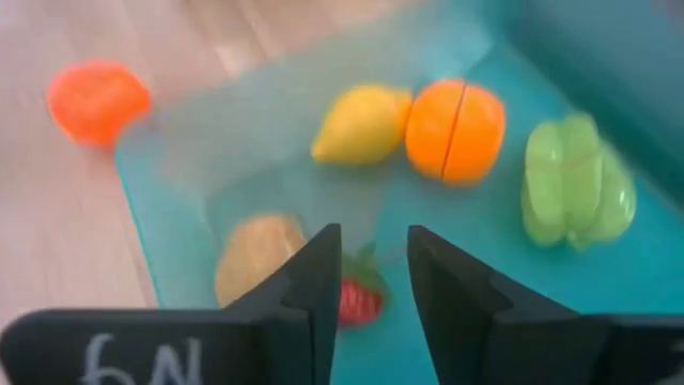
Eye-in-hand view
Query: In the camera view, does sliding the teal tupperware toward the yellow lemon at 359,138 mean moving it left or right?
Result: left
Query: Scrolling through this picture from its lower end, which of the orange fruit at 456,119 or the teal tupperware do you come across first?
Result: the orange fruit
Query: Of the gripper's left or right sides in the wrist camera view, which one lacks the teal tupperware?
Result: left
